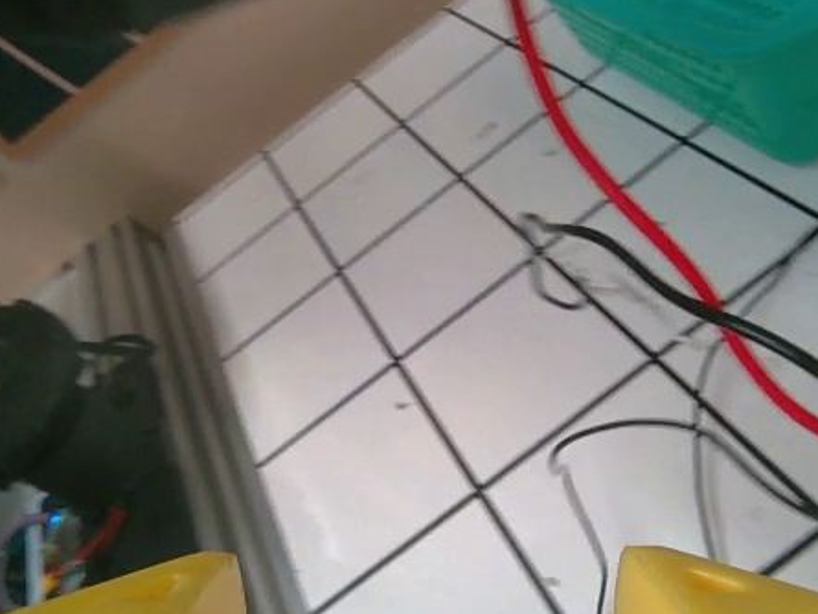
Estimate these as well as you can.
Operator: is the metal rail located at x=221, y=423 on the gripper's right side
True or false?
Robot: False
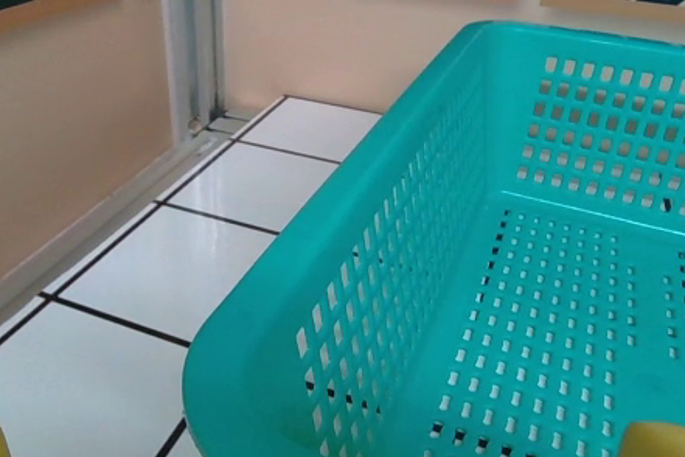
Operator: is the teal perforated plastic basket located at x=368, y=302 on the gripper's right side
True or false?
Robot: True
